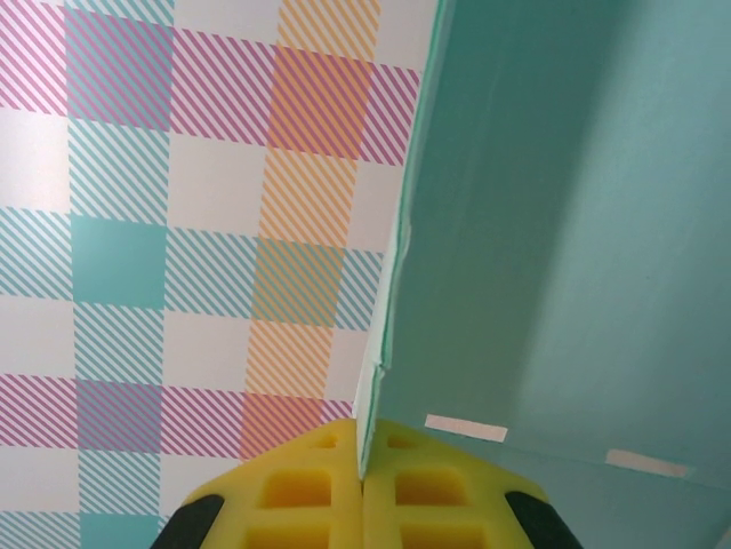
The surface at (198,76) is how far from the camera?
39.6 cm

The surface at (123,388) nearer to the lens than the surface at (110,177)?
No

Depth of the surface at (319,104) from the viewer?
41.2 cm

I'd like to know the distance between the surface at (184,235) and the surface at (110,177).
8.3 cm

